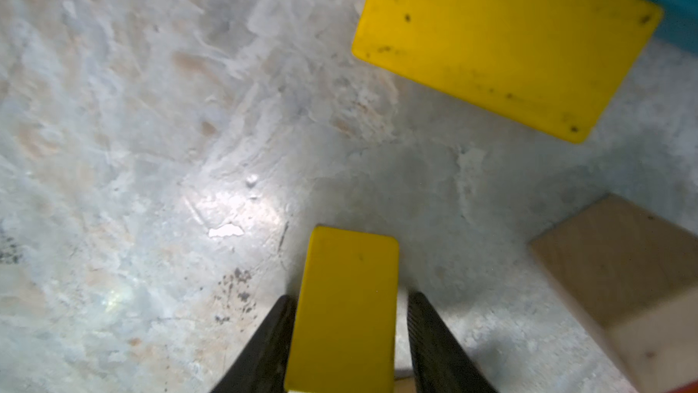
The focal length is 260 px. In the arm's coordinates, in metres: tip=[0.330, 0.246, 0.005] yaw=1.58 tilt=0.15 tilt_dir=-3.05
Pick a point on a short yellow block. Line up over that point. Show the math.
Short yellow block: pixel (342, 349)
Going straight down, the gripper lands at: (344, 308)
Gap right in the picture ≈ 0.000 m
Gap up in the picture ≈ 0.006 m (measured parallel to the ground, though from here the point appears below the landing spot)
Picture right, in the arm's axes = (cos(yaw), sin(yaw)) = (cos(1.58), sin(1.58)) = (-0.009, 1.000)
Picture up, in the arm's axes = (-sin(yaw), cos(yaw)) = (-1.000, -0.009)
Move = gap right × picture right + gap up × picture up = 0.000 × (-0.009, 1.000) + 0.006 × (-1.000, -0.009) = (-0.006, 0.000) m
New position = tip + move = (0.330, 0.246) + (-0.006, 0.000) = (0.324, 0.246) m
Length of the move = √((-0.006)² + 0.000²) = 0.006 m
Already lined up (within 0.02 m)? 0.006 < 0.02, so yes
